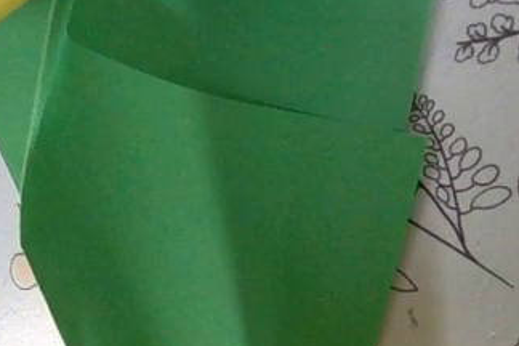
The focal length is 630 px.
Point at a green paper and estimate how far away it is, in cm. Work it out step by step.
Pixel: (217, 172)
Edge pixels: (23, 188), (404, 236)
Size in pixels = sqrt((404 - 23)^2 + (236 - 188)^2) = 384 px
True size ≈ 6.3 cm
Distance from the camera = focal length * true size / size in pixels = 630 * 6.3 / 384 = 10.3 cm
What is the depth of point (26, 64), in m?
0.12
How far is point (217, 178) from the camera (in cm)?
9.6
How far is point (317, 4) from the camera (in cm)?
9.0
